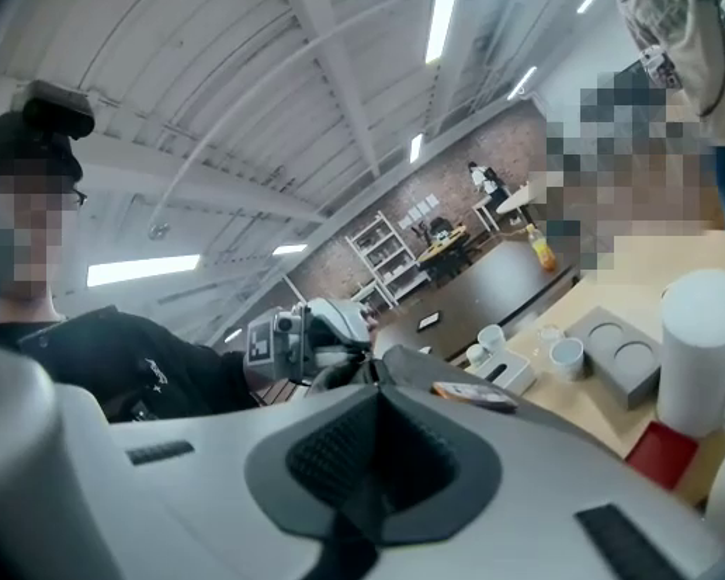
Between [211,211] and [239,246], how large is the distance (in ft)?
4.797

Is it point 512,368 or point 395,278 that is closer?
point 512,368

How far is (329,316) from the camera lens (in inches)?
8.33

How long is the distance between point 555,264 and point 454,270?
3.157 metres

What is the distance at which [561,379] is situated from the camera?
37.9cm

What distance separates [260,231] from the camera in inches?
153.86

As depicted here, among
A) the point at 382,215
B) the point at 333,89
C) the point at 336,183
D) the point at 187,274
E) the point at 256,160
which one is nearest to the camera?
the point at 333,89

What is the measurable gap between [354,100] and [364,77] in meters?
0.409

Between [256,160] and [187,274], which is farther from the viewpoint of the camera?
[187,274]

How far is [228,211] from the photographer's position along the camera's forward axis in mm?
2721

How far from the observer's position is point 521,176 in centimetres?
387.3

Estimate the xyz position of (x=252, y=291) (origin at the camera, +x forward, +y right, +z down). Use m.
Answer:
(5.197, -2.856, 0.066)

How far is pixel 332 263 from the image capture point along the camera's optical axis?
5232 mm

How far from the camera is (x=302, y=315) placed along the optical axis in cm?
25.2

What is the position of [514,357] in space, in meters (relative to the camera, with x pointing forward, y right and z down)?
(0.501, 0.424, 0.199)

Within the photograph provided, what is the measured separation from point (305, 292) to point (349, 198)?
262.1 cm

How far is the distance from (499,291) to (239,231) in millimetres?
3940

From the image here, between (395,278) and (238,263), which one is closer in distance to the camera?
(238,263)

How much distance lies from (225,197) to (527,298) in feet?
9.152

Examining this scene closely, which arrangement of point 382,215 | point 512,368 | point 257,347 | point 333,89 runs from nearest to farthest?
point 257,347
point 512,368
point 333,89
point 382,215

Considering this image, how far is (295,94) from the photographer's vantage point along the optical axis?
5.495ft

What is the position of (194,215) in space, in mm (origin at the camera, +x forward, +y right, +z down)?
(2257, -2189, -913)

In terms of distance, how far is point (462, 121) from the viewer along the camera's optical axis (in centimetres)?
393.8
